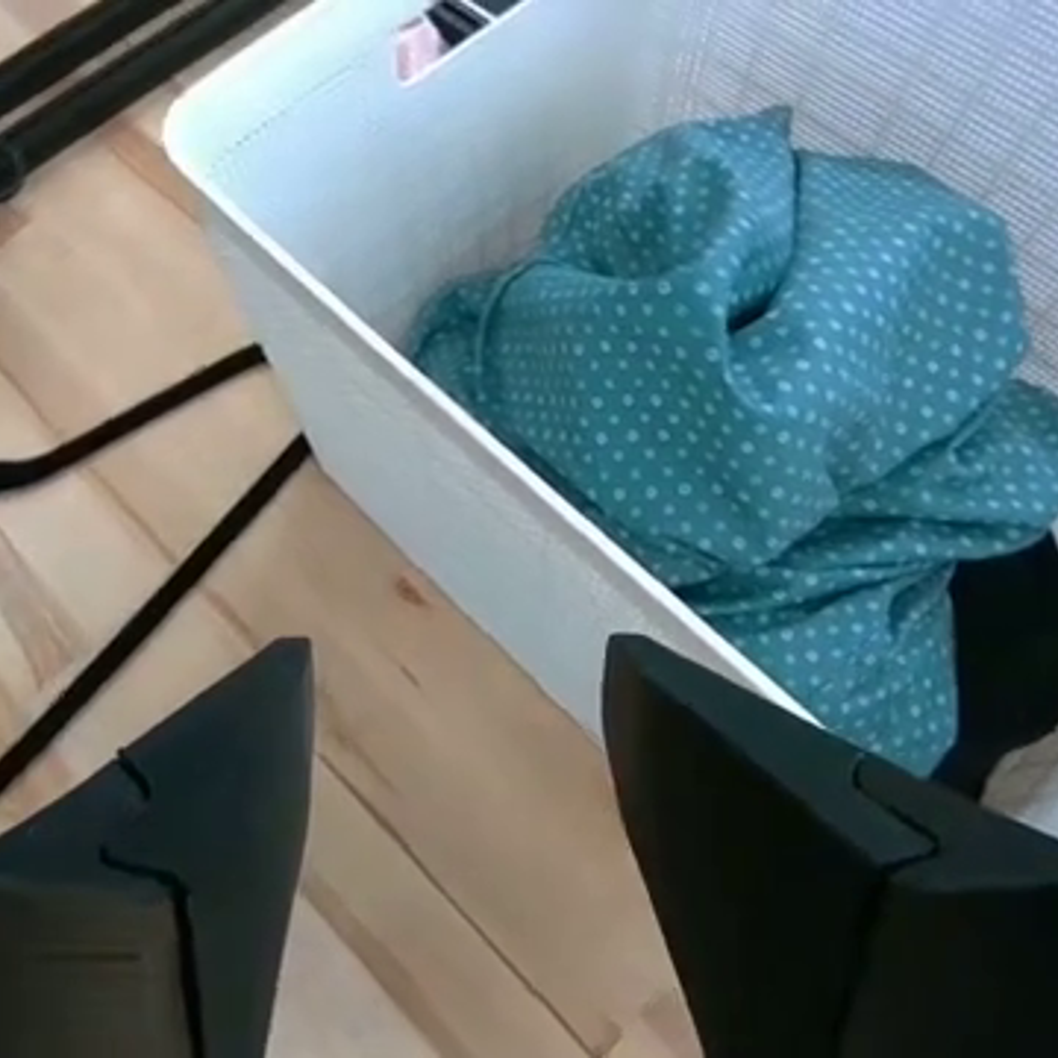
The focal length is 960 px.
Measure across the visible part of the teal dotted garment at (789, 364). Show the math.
True size ~ 20.7 cm
Endpoints: (581, 182), (1003, 551)
Size in the image = sqrt((1003 - 581)**2 + (551 - 182)**2) = 561 px
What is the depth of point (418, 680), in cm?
44.3
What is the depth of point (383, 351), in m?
0.266
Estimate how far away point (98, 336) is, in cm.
53.9
